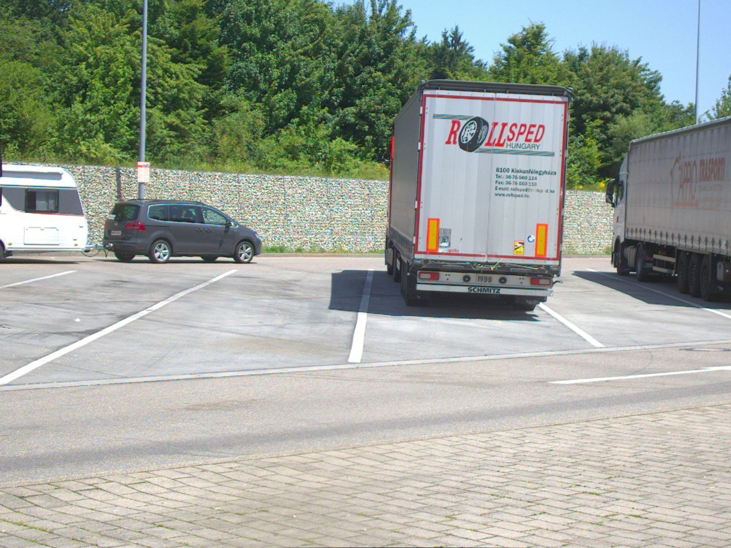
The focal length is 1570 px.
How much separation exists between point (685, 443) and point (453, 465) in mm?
2009

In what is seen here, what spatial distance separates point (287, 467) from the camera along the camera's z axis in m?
9.12

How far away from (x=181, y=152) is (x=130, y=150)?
232 centimetres

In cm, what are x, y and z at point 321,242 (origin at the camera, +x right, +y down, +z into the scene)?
(-152, -106, 5364)

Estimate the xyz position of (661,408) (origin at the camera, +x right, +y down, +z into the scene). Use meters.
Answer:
(2.64, 1.19, 13.92)

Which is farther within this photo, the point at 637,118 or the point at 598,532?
the point at 637,118

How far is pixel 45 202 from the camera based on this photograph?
3977cm

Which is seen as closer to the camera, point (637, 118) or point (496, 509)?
point (496, 509)

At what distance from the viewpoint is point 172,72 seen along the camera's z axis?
172 feet

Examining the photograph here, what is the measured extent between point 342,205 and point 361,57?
7707mm

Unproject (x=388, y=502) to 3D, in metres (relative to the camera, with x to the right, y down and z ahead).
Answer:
(0.12, 1.19, 8.24)

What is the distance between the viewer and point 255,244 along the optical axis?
147 feet

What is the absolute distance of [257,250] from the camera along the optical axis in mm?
44751

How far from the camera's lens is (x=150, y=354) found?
1900cm

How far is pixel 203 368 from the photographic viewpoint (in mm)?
17722

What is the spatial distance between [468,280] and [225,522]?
1941cm

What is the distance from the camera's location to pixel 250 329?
22844mm

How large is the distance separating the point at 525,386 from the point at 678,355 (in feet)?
19.0

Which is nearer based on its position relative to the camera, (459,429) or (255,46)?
(459,429)

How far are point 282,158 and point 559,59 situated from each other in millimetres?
19303

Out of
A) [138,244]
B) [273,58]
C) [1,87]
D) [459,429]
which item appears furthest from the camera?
[273,58]

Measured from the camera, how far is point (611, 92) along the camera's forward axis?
70325mm

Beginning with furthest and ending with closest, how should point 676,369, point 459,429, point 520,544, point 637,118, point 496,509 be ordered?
point 637,118
point 676,369
point 459,429
point 496,509
point 520,544
